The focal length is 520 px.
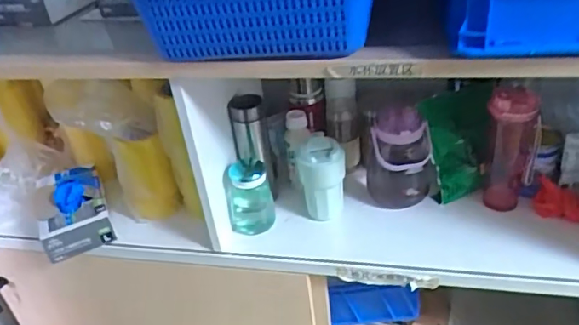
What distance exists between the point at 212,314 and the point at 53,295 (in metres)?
0.349

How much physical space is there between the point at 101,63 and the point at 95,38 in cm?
20.7

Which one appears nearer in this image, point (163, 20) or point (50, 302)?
point (163, 20)

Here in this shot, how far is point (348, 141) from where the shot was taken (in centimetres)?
105.9

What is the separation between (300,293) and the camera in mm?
1040

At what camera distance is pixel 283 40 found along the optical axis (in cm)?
66.1

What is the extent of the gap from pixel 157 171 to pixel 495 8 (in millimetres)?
663

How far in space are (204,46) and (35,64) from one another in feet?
0.951

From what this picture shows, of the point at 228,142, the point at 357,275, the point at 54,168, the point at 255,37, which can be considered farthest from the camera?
the point at 54,168

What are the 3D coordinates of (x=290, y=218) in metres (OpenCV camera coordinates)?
(0.002, 0.107, 1.002)

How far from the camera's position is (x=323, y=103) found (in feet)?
3.518

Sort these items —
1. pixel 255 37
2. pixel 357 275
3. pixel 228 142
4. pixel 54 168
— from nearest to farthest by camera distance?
pixel 255 37 → pixel 357 275 → pixel 228 142 → pixel 54 168

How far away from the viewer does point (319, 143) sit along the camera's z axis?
3.045 feet

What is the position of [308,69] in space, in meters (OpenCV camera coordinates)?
(0.025, -0.121, 0.677)

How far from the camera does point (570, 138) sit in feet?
2.912

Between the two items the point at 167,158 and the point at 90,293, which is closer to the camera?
the point at 167,158

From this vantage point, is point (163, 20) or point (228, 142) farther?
point (228, 142)

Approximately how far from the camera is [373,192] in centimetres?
105.7

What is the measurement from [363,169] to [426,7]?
462mm

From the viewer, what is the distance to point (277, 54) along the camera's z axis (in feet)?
2.226

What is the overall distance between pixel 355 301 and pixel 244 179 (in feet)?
1.180

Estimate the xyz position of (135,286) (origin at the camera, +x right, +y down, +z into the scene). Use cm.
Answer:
(-32.8, 26.4, 111.8)

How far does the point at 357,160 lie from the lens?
108.6 cm
